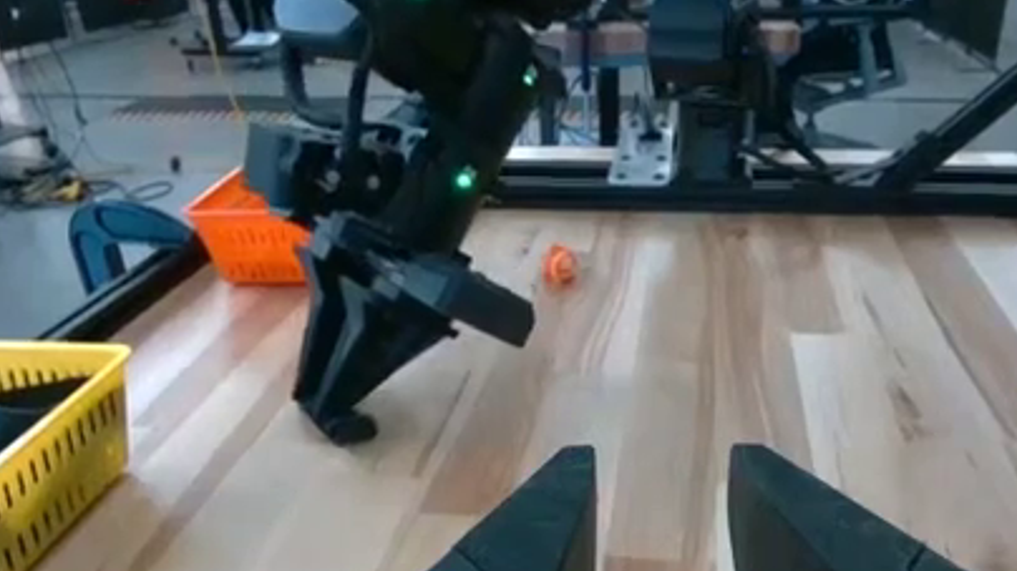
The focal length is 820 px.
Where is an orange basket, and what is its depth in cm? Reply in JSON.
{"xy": [247, 237], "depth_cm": 52.7}
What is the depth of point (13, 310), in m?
2.502
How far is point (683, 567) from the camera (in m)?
0.314
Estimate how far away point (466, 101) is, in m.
0.372
